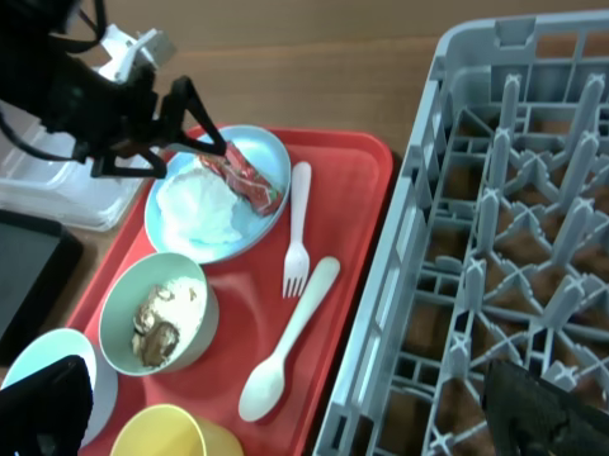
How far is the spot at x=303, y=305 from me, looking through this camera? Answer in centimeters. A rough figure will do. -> 37 centimeters
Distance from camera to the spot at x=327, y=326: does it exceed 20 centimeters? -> Yes
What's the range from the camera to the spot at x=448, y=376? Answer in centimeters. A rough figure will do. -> 30 centimeters
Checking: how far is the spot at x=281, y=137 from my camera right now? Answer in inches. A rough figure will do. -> 19 inches
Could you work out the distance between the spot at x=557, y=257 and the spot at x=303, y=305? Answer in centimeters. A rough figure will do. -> 20 centimeters
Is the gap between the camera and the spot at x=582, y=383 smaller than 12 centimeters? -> No
